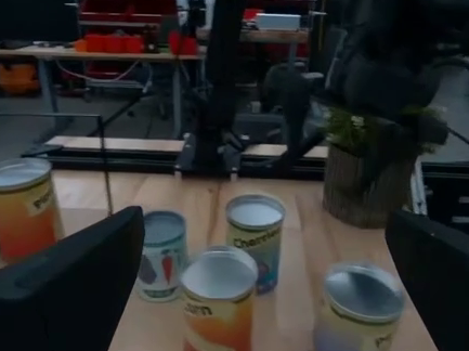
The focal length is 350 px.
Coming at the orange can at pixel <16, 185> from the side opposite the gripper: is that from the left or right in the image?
left

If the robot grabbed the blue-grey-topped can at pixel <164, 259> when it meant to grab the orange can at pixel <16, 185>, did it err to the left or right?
right

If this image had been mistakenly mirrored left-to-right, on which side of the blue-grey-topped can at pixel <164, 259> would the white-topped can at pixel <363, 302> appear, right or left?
left

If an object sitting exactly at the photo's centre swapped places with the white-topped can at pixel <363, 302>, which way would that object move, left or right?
right

